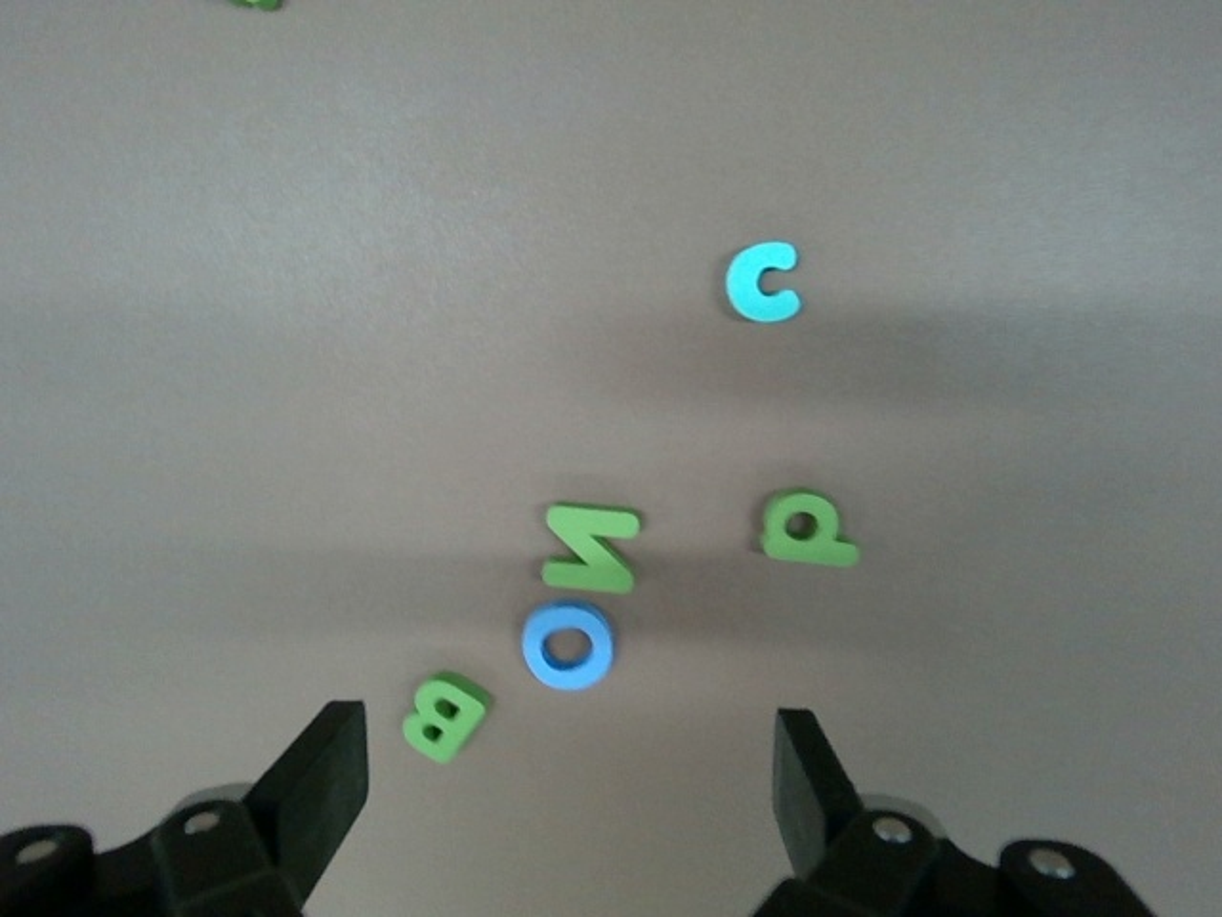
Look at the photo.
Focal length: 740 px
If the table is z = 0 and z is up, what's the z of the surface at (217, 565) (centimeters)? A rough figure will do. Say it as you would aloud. zero centimetres
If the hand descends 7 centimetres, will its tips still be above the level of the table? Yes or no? yes
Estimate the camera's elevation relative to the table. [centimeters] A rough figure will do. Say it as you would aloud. twenty-five centimetres
